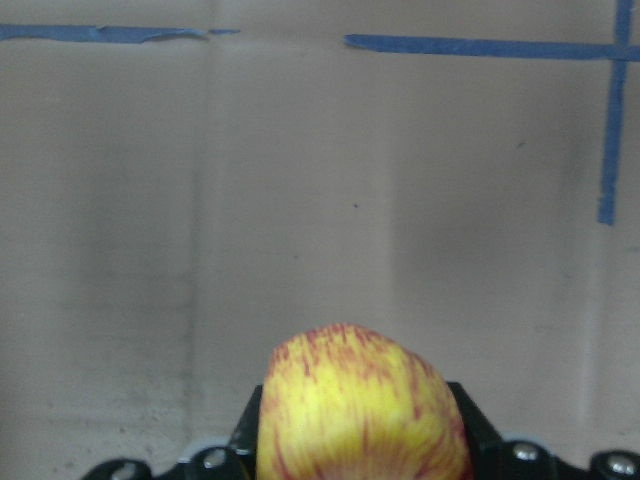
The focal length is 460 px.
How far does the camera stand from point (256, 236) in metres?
0.283

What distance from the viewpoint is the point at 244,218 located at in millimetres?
282

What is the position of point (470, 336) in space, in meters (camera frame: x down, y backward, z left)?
(0.058, -0.284, -0.091)

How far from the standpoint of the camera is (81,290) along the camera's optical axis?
28.6cm

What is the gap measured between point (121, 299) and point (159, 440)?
9.1 cm

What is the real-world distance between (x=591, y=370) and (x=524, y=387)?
4.2cm

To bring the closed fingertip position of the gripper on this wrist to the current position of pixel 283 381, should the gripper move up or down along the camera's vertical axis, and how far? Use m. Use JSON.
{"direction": "up", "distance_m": 0.022}

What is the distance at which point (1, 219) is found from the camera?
285 mm

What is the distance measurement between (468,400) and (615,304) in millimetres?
195

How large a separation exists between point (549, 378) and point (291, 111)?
22.7cm

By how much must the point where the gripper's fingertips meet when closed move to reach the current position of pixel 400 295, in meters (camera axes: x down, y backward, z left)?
(-0.025, -0.123, -0.036)

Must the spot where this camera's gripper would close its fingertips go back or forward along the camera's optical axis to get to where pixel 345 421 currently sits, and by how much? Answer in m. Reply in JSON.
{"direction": "back", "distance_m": 0.054}

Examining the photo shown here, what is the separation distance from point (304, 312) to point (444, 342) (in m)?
0.088

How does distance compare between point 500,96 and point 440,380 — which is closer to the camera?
point 440,380

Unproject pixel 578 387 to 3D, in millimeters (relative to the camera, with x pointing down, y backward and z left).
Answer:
(90, -285, -158)

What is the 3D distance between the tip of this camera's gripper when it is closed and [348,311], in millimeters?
125

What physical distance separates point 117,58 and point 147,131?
4.7cm

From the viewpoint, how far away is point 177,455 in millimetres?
289

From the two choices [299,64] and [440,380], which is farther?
[299,64]

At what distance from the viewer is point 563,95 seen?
276 mm

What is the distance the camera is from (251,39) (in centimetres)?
27.8

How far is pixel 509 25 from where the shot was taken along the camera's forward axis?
0.275m

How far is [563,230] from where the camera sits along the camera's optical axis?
0.918 feet

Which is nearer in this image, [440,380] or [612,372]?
[440,380]

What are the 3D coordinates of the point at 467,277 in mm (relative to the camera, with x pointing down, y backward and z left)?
(22, -282, -89)
